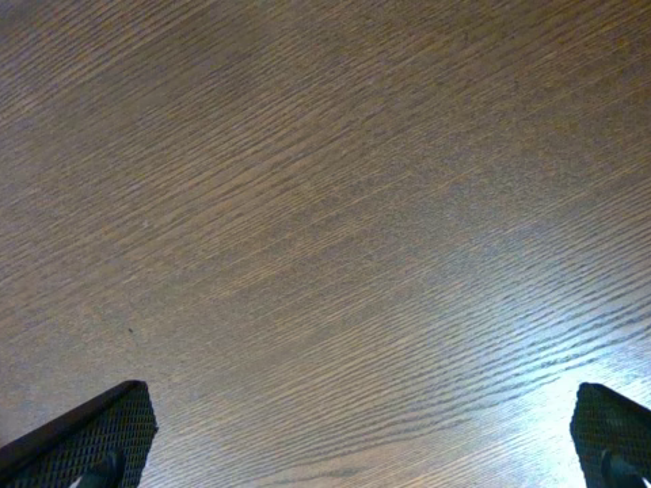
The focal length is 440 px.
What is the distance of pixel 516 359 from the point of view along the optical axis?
0.805 feet

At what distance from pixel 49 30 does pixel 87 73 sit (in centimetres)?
2.7

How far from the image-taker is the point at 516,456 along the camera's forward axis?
25.5 cm

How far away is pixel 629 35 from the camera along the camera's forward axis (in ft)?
0.68

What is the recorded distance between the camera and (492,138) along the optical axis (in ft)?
0.73

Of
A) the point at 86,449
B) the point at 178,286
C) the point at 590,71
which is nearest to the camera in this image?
the point at 86,449

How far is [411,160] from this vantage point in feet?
0.75

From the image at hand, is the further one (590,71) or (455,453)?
(455,453)

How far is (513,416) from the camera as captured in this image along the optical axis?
0.825 feet

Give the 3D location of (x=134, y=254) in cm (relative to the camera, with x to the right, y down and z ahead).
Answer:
(-10.6, 0.6, 25.4)

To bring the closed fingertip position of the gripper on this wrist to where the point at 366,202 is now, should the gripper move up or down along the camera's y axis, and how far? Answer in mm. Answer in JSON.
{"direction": "up", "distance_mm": 57}

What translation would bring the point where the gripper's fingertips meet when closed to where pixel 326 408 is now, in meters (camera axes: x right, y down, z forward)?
(-0.006, 0.063, 0.168)

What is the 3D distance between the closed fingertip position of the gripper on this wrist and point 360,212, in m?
0.15

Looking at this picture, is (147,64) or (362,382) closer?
(147,64)

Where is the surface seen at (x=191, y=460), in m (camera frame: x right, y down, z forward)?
(-0.082, 0.133, 0.277)

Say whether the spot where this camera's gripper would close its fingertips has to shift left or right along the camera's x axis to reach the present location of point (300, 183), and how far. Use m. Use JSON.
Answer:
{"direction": "left", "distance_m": 0.020}

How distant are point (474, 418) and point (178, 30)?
0.27m

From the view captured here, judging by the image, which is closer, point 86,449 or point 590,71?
point 86,449

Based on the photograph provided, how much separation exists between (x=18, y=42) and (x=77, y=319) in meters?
0.15

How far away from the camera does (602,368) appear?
241 millimetres

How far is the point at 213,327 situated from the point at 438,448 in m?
0.15

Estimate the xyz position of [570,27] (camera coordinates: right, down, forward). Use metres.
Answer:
(0.123, -0.109, 0.210)

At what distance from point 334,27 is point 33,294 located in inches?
8.86

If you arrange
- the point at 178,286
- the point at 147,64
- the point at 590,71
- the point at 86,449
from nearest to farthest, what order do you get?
1. the point at 86,449
2. the point at 590,71
3. the point at 147,64
4. the point at 178,286

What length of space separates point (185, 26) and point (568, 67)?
0.20 metres

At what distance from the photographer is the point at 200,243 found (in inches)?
9.83

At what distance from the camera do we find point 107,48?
0.23 m
